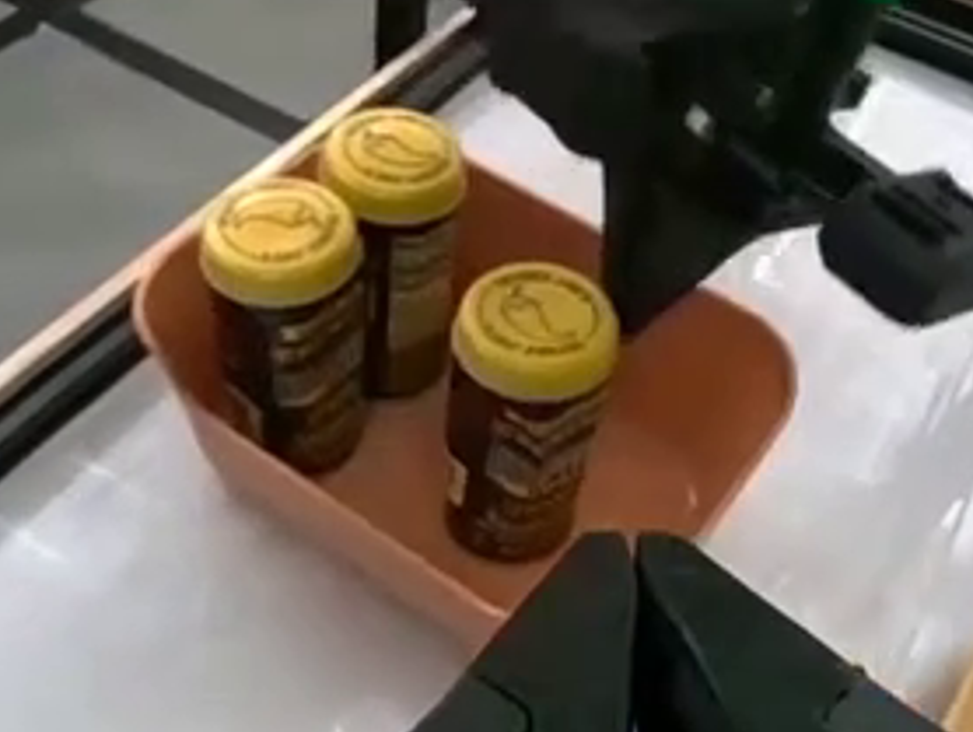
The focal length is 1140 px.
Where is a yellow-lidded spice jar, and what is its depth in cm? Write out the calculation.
Location: (533, 330)
Edges: (451, 406), (597, 416)
Span in pixels = √((597 - 451)² + (416 - 406)²) = 146 px
Real span ≈ 4.6 cm
Distance = focal length × real span / span in pixels = 1140 × 4.6 / 146 = 35.9 cm
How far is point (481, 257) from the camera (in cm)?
45.4
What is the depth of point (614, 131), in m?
0.267
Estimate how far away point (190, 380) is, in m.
0.387
